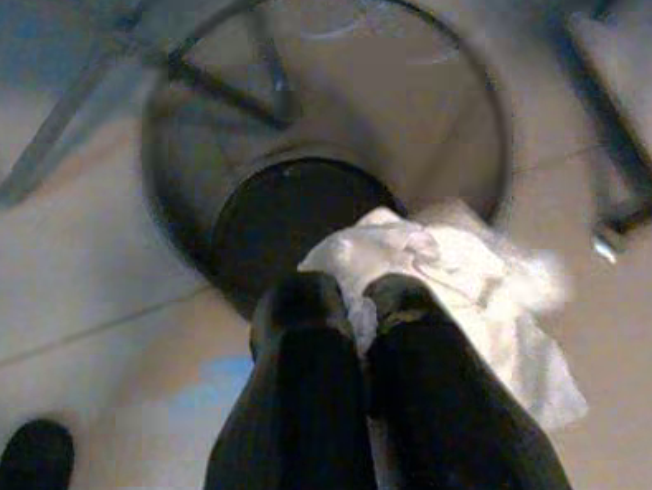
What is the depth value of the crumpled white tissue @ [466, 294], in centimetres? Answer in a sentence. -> The distance from the camera to the crumpled white tissue @ [466, 294] is 12.4 centimetres.
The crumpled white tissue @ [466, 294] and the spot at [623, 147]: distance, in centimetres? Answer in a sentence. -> Between the crumpled white tissue @ [466, 294] and the spot at [623, 147], the distance is 71.0 centimetres.
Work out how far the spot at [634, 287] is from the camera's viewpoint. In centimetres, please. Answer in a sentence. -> In camera coordinates, the spot at [634, 287] has a depth of 70.5 centimetres.
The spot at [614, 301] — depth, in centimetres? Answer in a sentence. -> The photo places the spot at [614, 301] at a depth of 69.9 centimetres.
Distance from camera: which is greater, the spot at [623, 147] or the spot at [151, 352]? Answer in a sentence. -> Between the spot at [623, 147] and the spot at [151, 352], the object deeper in the scene is the spot at [623, 147].
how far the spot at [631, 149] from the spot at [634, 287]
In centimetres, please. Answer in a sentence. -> The vector from the spot at [631, 149] to the spot at [634, 287] has a length of 16.1 centimetres.
